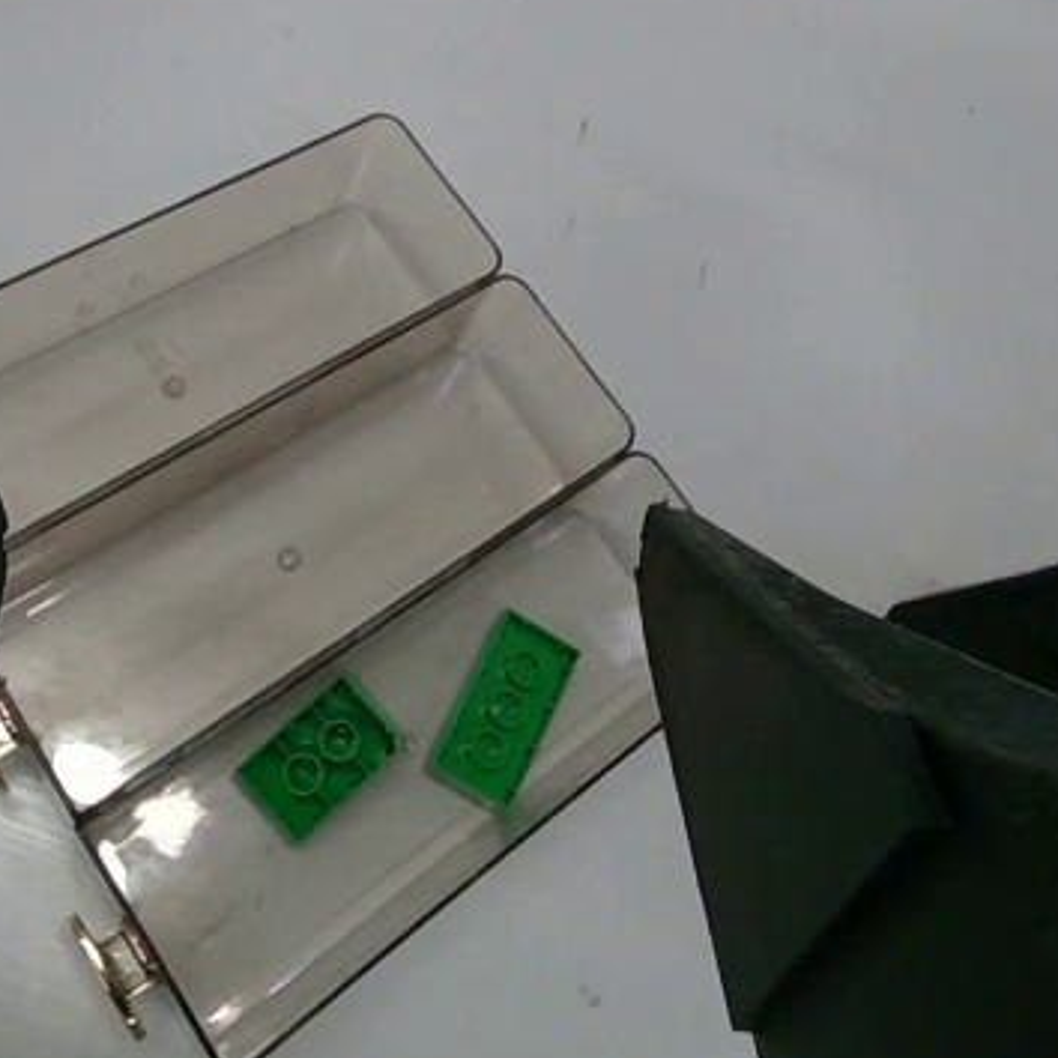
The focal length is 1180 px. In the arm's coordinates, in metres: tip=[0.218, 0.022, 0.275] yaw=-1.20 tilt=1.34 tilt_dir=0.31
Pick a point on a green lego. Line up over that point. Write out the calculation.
Green lego: at (318, 760)
Spot straight below the gripper: (148, 794)
Offset right in the picture ≈ 0.054 m
Offset up in the picture ≈ 0.011 m
Picture right, in the arm's axes = (cos(yaw), sin(yaw)) = (cos(-1.20), sin(-1.20)) = (0.362, -0.932)
Picture up, in the arm's axes = (-sin(yaw), cos(yaw)) = (0.932, 0.362)
Move = offset right × picture right + offset up × picture up = 0.054 × (0.362, -0.932) + 0.011 × (0.932, 0.362) = (0.030, -0.046) m
Target = tip + move = (0.218, 0.022) + (0.030, -0.046) = (0.248, -0.024) m
Distance to move = √(0.030² + (-0.046)²) = 0.055 m
Already lined up (within 0.02 m)? 0.055 ≥ 0.02, so no
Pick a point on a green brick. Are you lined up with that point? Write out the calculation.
Green brick: at (524, 670)
Spot straight below the gripper: (148, 794)
Offset right in the picture ≈ 0.129 m
Offset up in the picture ≈ 0.045 m
Picture right, in the arm's axes = (cos(yaw), sin(yaw)) = (cos(-1.20), sin(-1.20)) = (0.362, -0.932)
Picture up, in the arm's axes = (-sin(yaw), cos(yaw)) = (0.932, 0.362)
Move = offset right × picture right + offset up × picture up = 0.129 × (0.362, -0.932) + 0.045 × (0.932, 0.362) = (0.089, -0.104) m
Target = tip + move = (0.218, 0.022) + (0.089, -0.104) = (0.307, -0.082) m
Distance to move = √(0.089² + (-0.104)²) = 0.137 m
Lined up (within 0.02 m)? 0.137 ≥ 0.02, so no
